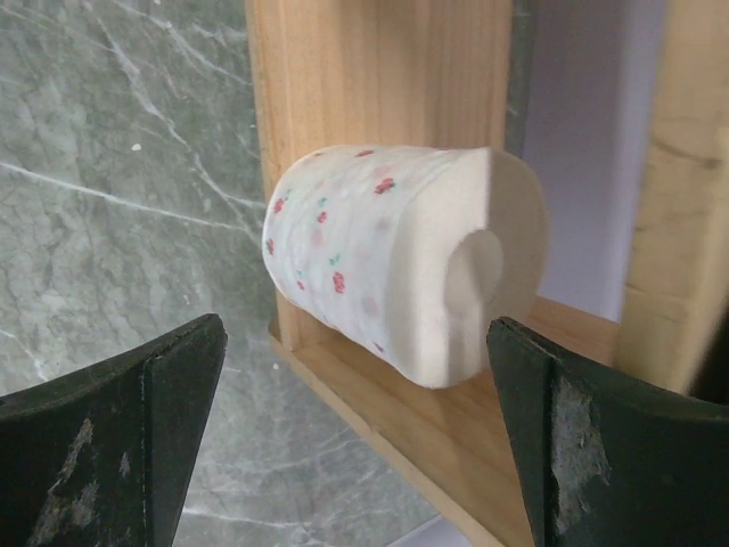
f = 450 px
farther from camera: the shelf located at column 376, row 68 or the flowered roll? shelf
Does a 5 centimeters opening suffice to grasp the flowered roll across its width? no
Measure the flowered roll for me, longest side. Give it in cm. Just the number. 15.1
